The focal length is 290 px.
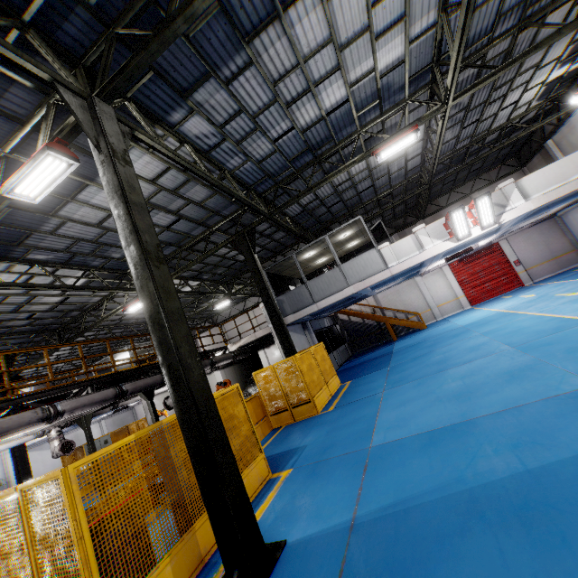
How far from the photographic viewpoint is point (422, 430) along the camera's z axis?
19.0 ft

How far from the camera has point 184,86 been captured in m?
6.96

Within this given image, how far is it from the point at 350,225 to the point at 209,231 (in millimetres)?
7120

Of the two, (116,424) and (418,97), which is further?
(116,424)

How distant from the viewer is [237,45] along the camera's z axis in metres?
6.57

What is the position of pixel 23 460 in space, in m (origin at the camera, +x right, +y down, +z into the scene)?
(-12.51, 8.05, 13.59)

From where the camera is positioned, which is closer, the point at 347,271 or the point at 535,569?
the point at 535,569

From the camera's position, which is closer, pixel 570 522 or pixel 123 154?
pixel 570 522

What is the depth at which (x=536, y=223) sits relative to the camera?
68.9 ft

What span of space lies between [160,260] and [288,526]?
470 centimetres

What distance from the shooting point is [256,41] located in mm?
6668

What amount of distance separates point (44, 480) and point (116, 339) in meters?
8.28

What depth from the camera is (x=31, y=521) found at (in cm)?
375

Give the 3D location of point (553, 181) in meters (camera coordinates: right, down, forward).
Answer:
(10.75, -4.35, 11.76)

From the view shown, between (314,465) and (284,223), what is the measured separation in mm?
10519

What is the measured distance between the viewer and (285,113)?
29.6ft

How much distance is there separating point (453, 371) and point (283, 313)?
29.4 feet

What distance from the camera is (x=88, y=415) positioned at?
12422 mm

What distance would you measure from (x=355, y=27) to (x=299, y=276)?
49.8 ft

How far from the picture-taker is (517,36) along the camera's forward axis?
9422 millimetres

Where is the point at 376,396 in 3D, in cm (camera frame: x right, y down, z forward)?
(289, 355, 959)

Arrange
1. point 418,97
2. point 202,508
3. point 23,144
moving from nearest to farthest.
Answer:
1. point 202,508
2. point 23,144
3. point 418,97

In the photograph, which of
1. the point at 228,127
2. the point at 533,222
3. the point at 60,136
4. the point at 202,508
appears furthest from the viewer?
the point at 533,222
